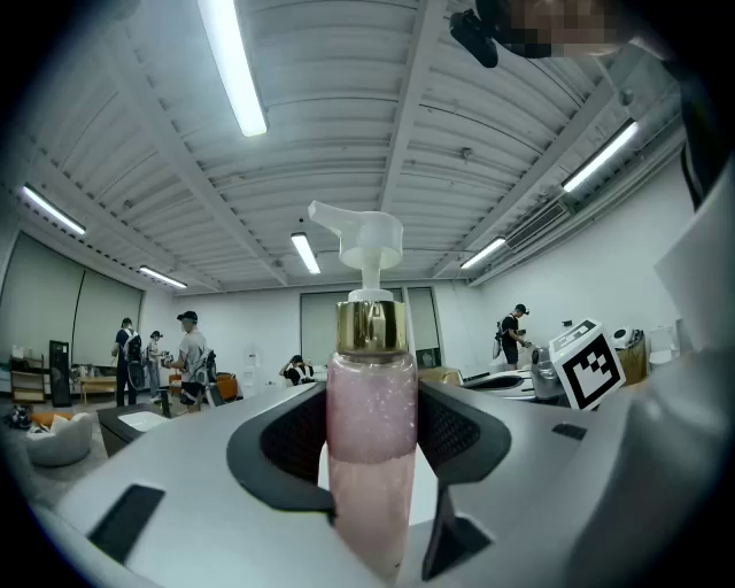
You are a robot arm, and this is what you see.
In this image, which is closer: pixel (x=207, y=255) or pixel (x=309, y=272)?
pixel (x=207, y=255)
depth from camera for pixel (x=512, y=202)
1.72 metres
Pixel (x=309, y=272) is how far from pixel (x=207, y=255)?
2.10 metres
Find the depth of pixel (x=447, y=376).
2.43 metres
